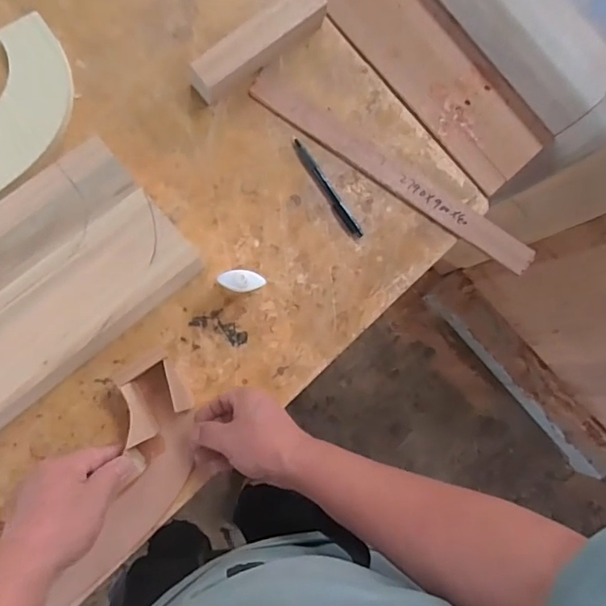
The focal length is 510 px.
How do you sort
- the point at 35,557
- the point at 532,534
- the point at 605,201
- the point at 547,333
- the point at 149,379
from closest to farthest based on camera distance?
the point at 532,534, the point at 35,557, the point at 149,379, the point at 605,201, the point at 547,333

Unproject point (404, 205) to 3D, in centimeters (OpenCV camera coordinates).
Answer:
(12.2, -11.7, 60.3)

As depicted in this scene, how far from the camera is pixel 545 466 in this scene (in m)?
1.395

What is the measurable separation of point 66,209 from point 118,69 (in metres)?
0.185

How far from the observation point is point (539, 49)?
1.936 ft

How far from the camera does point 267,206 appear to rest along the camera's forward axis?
581 millimetres

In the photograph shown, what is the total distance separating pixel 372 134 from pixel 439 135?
0.284 ft

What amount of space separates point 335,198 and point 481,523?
0.372 m

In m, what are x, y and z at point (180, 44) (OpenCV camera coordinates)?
(-0.142, -0.298, 0.583)

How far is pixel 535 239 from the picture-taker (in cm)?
99.3

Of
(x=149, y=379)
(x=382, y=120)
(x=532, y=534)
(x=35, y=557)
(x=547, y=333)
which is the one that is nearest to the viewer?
(x=532, y=534)

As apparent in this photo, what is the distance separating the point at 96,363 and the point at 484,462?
1.145 meters

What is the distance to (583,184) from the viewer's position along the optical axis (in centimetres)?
84.7

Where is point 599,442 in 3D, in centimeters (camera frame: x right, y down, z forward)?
(76.7, 36.2, 130.8)

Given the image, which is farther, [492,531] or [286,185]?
[286,185]

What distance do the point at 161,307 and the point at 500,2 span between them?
20.60 inches

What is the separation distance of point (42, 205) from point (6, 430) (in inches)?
9.32

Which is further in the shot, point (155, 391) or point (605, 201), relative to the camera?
point (605, 201)

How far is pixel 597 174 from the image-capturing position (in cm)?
81.4

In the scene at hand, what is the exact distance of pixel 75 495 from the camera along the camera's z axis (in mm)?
416

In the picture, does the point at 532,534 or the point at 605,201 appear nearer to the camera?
the point at 532,534

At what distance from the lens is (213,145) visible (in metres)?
0.580

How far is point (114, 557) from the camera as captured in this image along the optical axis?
521 mm
